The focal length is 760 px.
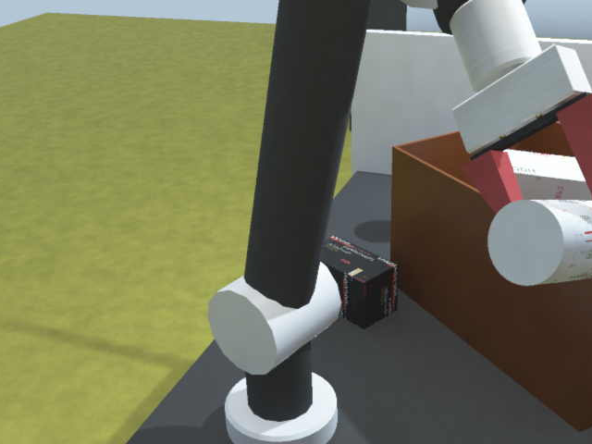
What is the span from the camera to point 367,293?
1021 millimetres

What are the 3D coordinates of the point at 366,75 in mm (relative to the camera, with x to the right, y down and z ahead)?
(135, -280, 1449)

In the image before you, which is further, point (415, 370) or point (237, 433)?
point (415, 370)

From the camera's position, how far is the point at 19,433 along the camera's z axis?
5.897ft

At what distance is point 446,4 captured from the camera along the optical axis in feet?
1.950

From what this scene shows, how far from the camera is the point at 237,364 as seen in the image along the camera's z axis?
31.59 inches

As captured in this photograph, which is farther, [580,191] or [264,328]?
[580,191]

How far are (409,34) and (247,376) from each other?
0.795 meters

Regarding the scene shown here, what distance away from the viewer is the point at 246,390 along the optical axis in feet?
2.895

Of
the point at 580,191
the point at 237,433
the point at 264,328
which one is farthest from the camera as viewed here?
the point at 580,191

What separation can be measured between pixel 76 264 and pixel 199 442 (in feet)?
5.845

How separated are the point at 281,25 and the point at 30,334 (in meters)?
1.789

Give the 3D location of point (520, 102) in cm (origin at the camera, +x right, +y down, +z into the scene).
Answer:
(16.9, -9.0, 57.0)

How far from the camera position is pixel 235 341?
789mm

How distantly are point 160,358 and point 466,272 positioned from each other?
49.46 inches

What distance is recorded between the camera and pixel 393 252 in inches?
44.13

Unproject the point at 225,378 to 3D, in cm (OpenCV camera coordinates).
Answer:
(-9.0, 19.9, 96.0)

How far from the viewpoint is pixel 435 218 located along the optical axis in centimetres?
100.2

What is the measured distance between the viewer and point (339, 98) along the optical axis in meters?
0.636

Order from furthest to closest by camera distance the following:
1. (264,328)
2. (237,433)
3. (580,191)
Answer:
(580,191) > (237,433) > (264,328)

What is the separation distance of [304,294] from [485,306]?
0.973 feet

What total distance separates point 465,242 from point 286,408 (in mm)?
313

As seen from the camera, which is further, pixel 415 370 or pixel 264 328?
pixel 415 370
